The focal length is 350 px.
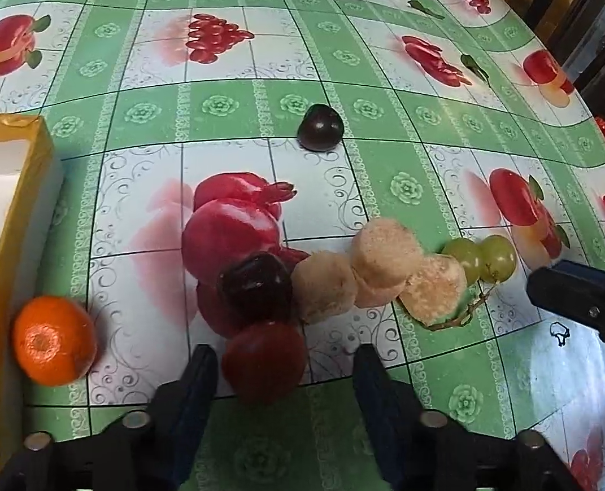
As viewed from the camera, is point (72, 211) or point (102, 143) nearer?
point (72, 211)

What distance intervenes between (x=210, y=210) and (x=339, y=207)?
0.218 ft

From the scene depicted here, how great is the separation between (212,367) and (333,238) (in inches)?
3.55

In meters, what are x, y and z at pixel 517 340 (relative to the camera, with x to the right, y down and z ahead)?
(0.126, 0.053, 0.169)

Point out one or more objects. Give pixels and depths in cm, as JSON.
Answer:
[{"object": "red tomato", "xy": [264, 361], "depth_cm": 11.3}, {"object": "orange", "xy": [53, 341], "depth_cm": 9.7}, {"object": "white tray", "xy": [40, 147], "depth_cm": 12.1}, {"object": "dark plum", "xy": [255, 284], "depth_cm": 13.0}]

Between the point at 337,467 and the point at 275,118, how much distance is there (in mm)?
191

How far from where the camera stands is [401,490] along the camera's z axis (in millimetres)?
62

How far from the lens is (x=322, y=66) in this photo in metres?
0.243

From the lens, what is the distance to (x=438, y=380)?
0.488 feet

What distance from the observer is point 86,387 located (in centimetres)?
11.5

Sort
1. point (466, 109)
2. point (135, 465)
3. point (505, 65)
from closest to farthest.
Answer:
point (135, 465) < point (466, 109) < point (505, 65)

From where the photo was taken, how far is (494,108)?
0.284m

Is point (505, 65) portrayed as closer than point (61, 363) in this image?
No

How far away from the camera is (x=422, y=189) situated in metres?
0.204

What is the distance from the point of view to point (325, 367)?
14.1 centimetres

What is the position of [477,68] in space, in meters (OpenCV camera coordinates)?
(0.198, -0.202, 0.321)

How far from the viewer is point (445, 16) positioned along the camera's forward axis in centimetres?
39.3

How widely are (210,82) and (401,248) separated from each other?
0.166 metres
